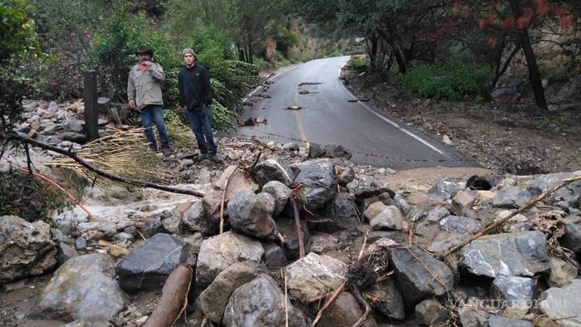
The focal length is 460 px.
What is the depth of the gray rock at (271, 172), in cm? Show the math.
Edge pixels: (254, 170), (292, 173)
Real size ~ 39.3 cm
Apparent size = sqrt((292 - 254)**2 + (173 - 170)**2) = 38 px
Depth = focal length * real size / apparent size = 460 * 39.3 / 38 = 475.7 cm
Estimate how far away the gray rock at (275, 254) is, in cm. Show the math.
Edge pixels: (275, 244), (275, 269)
Real size ~ 21.5 cm
Apparent size = 269 - 244 = 25 px
Depth = focal length * real size / apparent size = 460 * 21.5 / 25 = 395.6 cm
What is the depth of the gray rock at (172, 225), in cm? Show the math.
Edge pixels: (161, 221), (181, 221)
Real size ~ 20.2 cm
Apparent size = 181 - 161 = 20 px
Depth = focal length * real size / apparent size = 460 * 20.2 / 20 = 464.6 cm
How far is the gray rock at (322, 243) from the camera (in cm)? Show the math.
Edge pixels: (309, 244), (338, 244)
Real size ~ 27.2 cm
Apparent size = 338 - 309 = 29 px
Depth = focal length * real size / apparent size = 460 * 27.2 / 29 = 431.4 cm
